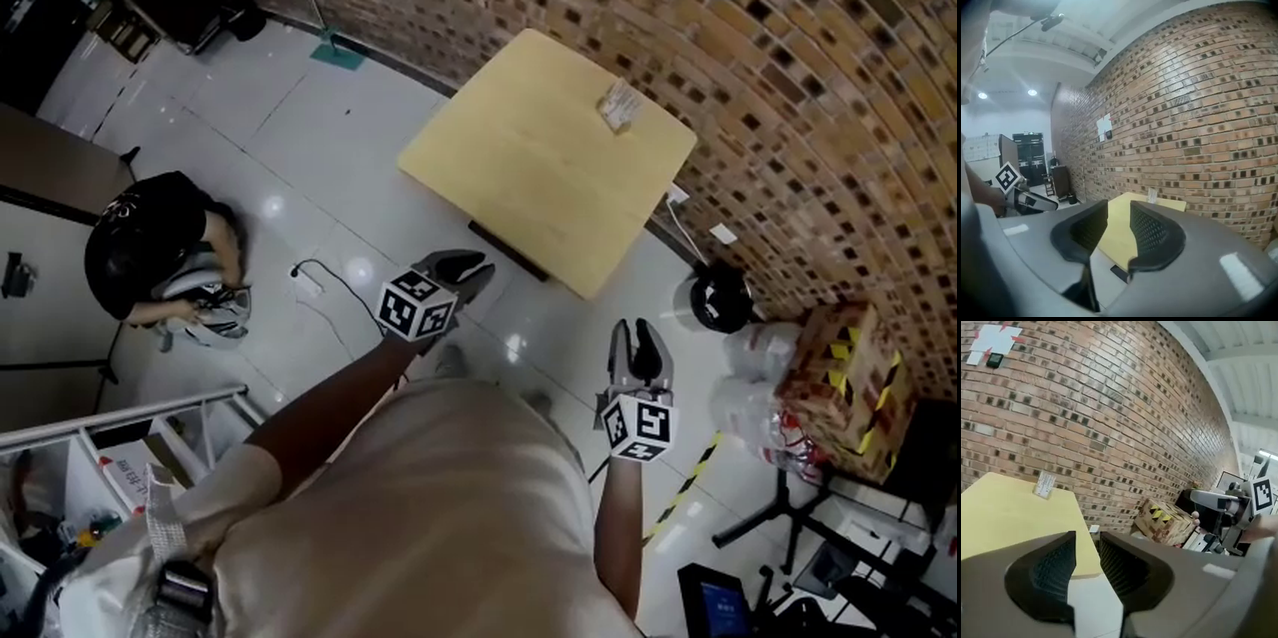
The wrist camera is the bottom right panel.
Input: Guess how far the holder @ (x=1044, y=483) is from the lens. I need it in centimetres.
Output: 58.1 cm
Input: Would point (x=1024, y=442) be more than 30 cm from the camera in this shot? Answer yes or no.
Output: Yes
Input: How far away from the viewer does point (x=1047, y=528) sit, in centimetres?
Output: 41.7 cm
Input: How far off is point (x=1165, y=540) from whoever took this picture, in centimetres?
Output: 104.2 cm
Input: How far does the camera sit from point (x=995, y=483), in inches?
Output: 16.9 in
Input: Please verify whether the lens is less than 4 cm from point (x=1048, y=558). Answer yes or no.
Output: No
